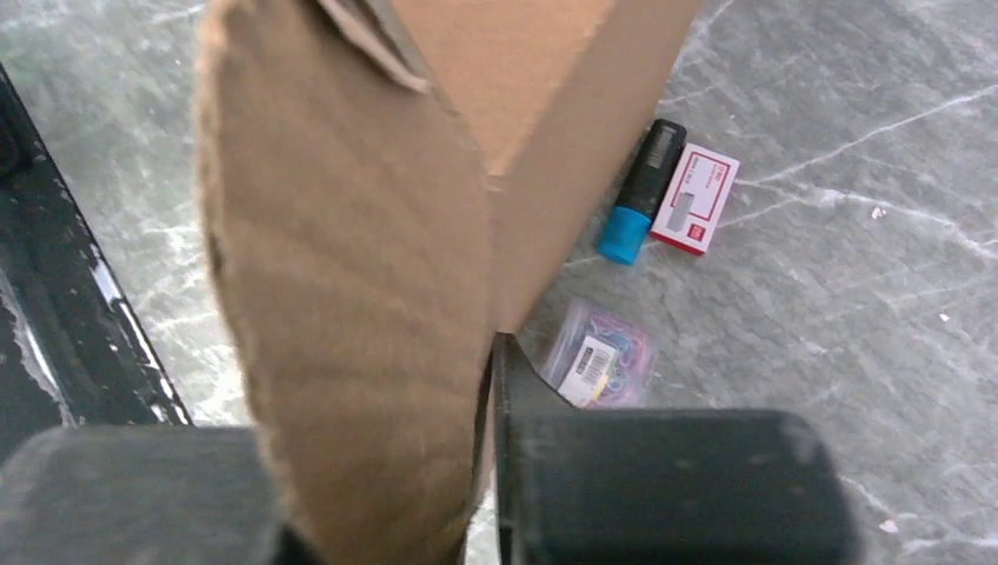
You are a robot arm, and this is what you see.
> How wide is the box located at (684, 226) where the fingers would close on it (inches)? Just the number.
1.4
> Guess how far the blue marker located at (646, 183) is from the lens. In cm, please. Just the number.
33.6
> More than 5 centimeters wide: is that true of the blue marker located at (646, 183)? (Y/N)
N
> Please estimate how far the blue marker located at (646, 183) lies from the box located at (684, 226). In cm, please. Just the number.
3.8
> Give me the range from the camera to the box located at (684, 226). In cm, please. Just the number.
32.9
